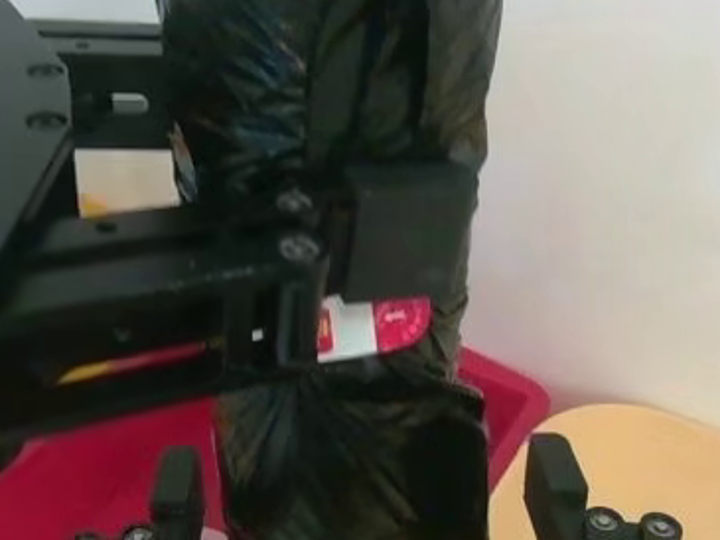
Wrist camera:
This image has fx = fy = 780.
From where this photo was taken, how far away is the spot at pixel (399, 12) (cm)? 9
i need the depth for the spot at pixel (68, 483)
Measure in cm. 34
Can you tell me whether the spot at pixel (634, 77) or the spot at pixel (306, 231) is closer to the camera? spot at pixel (306, 231)
